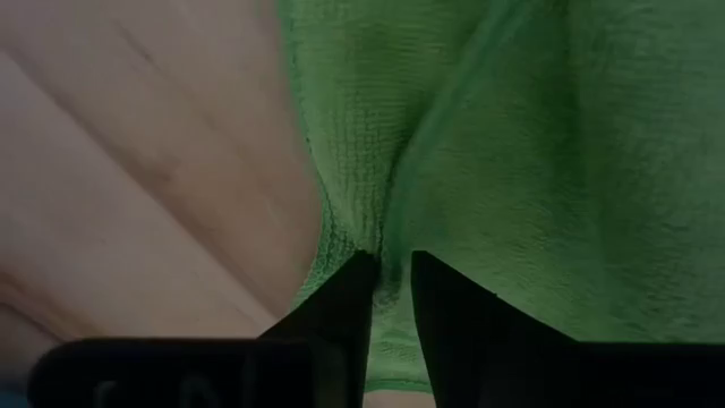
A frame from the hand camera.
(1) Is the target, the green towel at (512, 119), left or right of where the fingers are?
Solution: Right
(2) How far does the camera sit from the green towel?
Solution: Roughly 9.4 cm
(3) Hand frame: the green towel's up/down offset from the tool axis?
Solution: 4.4 cm up
